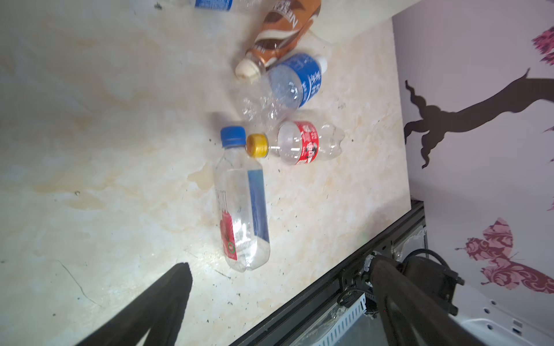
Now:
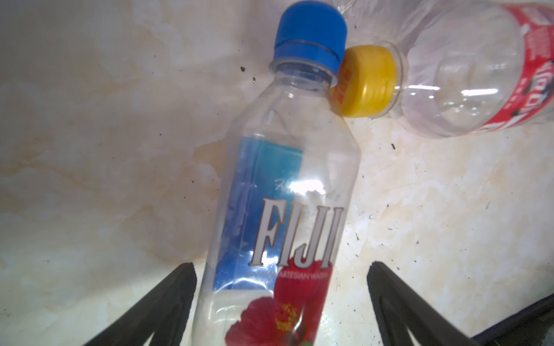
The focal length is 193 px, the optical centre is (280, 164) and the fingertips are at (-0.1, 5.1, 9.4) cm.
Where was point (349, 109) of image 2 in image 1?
[253, 155]
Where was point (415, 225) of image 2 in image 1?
[294, 207]
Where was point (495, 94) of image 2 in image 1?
[299, 150]
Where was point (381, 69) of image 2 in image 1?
[261, 142]
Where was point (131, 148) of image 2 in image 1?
[159, 175]
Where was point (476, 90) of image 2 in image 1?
[293, 149]
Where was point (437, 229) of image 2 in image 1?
[305, 209]
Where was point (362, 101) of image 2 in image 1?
[256, 152]
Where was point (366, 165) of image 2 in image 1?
[267, 179]
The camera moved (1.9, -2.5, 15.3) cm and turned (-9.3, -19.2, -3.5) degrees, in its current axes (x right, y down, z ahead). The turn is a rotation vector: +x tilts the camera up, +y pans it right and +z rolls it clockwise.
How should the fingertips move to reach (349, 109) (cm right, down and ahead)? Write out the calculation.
Match in image 1: (253, 155)
Lens distortion: small
Corrected for the turn = (253, 155) rotated by (9.3, 19.2, 3.5) degrees = (320, 123)
Shift in x = 320 - 349 = -29 px
Pixels from centre = 320 - 280 = 40 px
Depth = (focal length * move right - pixels from centre * move ahead) / shift = (193 * 1.9 - 40 * 15.3) / (-29) = (366.7 - 612) / (-29) = -245.3 / (-29) = 8.5 cm
Right of the camera: about 3.0 cm
Down from the camera: about -2.2 cm
From the fingertips = (right, down, depth) - fingertips = (3.0, -2.2, 8.5) - (-0.1, 5.1, 9.4) = (3.1, -7.3, -0.9) cm
If I closed now, would that point be between the fingertips? no
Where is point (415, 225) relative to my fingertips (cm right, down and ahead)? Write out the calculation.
Match in image 1: (294, 207)
Lens distortion: small
Corrected for the turn = (294, 207) rotated by (9.3, 19.2, 3.5) degrees = (360, 180)
Shift in x = 360 - 415 = -55 px
Pixels from centre = 360 - 280 = 80 px
Depth = (focal length * move right - pixels from centre * move ahead) / shift = (193 * 1.9 - 80 * 15.3) / (-55) = (366.7 - 1224) / (-55) = -857.3 / (-55) = 15.6 cm
Right of the camera: about 11.0 cm
Down from the camera: about 4.6 cm
From the fingertips = (right, down, depth) - fingertips = (11.0, 4.6, 15.6) - (-0.1, 5.1, 9.4) = (11.1, -0.5, 6.2) cm
If I closed now, would that point be between the fingertips? no
